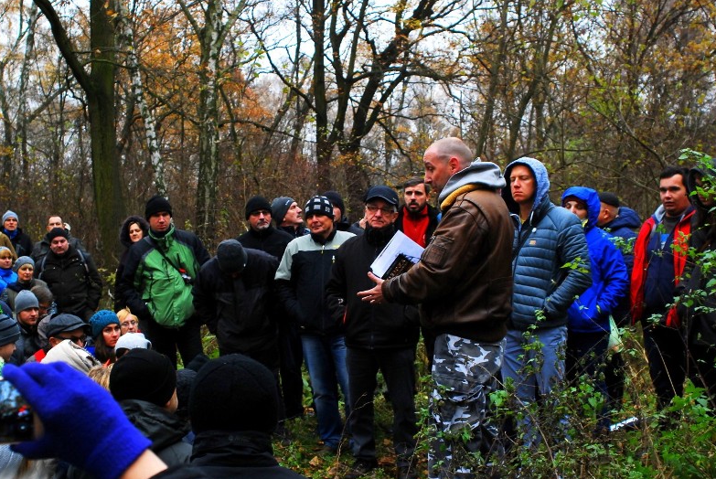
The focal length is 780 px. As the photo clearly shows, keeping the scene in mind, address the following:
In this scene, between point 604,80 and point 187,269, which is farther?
point 604,80

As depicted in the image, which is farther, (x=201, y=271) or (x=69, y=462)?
(x=201, y=271)

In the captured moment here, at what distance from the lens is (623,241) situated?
4991mm

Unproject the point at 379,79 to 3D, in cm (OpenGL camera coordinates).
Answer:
(56, 422, -2061)

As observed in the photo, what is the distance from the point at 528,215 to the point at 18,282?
6.39 metres

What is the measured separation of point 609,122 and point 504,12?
2449 mm

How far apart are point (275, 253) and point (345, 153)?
11789mm

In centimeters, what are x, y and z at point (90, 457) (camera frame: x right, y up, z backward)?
(-43, -35, -126)

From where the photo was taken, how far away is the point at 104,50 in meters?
13.9

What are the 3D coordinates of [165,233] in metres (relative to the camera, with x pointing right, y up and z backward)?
(-1.90, 0.06, -7.71)

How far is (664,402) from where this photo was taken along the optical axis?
5139 millimetres

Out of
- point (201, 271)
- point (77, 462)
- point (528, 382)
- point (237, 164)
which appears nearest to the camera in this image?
point (77, 462)

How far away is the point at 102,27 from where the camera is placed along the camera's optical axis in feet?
47.3

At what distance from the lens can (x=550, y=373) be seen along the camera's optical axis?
537 cm

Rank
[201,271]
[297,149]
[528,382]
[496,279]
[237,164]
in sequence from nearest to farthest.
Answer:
1. [496,279]
2. [528,382]
3. [201,271]
4. [237,164]
5. [297,149]

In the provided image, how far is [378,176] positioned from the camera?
2067cm

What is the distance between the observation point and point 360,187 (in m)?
18.2

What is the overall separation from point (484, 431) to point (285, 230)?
4.60 meters

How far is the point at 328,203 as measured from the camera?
273 inches

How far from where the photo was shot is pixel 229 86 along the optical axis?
76.5 ft

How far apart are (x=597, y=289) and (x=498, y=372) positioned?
1659 mm

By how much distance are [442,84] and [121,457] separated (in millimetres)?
17232

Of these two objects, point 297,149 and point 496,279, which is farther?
point 297,149
